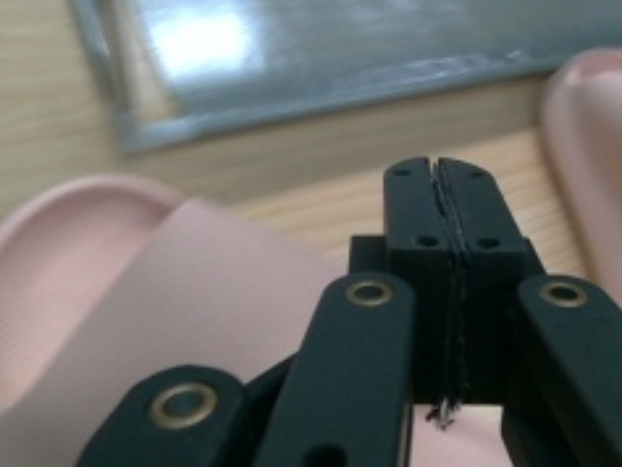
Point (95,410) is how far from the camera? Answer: 16.9 cm
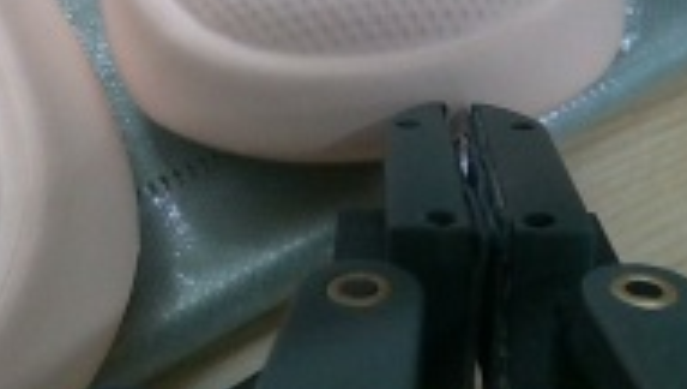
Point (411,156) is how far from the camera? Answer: 9.0 cm
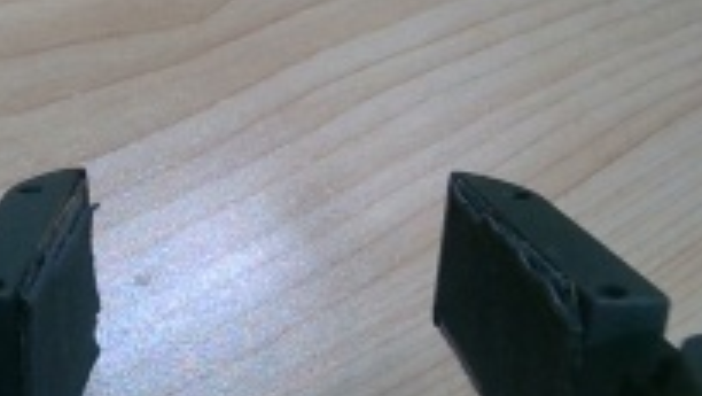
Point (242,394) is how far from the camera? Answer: 11.9 cm
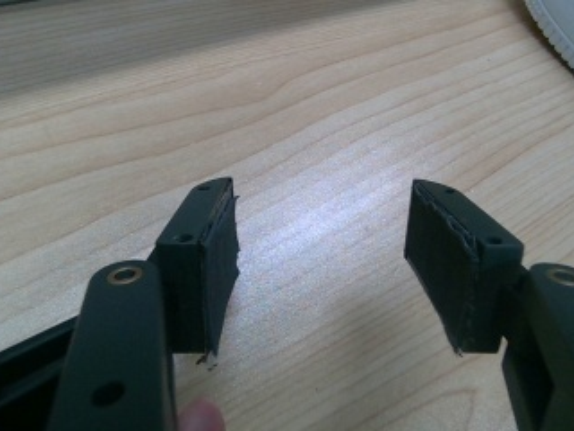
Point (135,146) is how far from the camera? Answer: 13.1 cm
